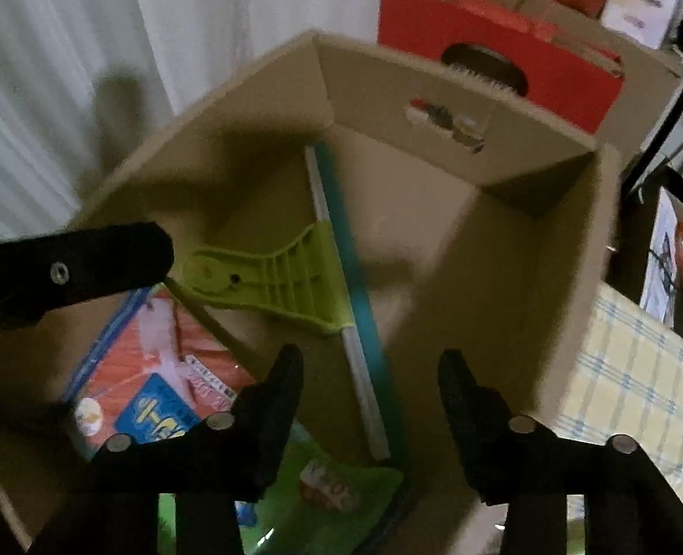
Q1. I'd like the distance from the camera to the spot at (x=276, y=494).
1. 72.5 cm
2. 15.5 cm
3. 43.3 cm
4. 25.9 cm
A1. 2. 15.5 cm

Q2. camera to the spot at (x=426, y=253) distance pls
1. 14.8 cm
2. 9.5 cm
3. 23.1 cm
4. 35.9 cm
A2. 3. 23.1 cm

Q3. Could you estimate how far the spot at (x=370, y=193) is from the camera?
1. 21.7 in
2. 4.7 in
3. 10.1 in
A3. 3. 10.1 in

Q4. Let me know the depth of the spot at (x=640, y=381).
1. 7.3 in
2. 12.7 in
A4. 1. 7.3 in

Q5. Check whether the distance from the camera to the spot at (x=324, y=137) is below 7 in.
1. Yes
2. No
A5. 2. No

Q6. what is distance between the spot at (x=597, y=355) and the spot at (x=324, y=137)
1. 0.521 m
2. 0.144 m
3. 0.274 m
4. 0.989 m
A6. 3. 0.274 m

